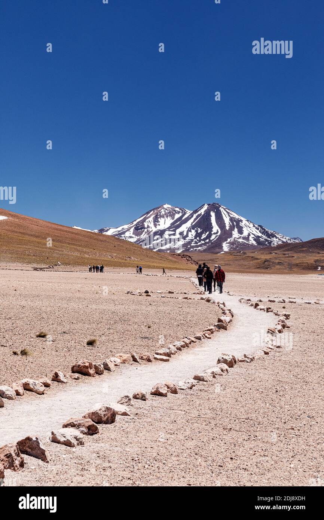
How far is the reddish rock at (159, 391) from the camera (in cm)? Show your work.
Edges: (150, 392), (167, 392)
Physical span ~ 35.1 cm
Span in pixels = 167 - 150 = 17 px
Focal length ~ 400 px
Depth = focal length * physical span / span in pixels = 400 * 35.1 / 17 = 825.9 cm
